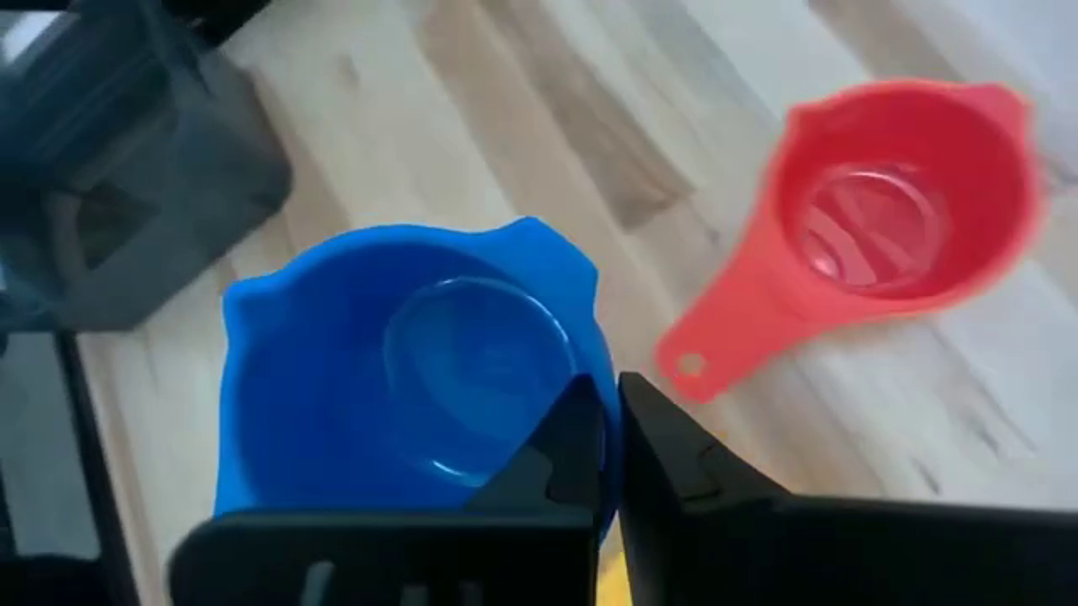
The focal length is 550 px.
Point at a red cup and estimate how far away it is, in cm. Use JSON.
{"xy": [903, 186], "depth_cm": 22.0}
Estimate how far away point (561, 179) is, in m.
0.280
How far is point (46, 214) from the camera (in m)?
0.369
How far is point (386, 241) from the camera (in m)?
0.103
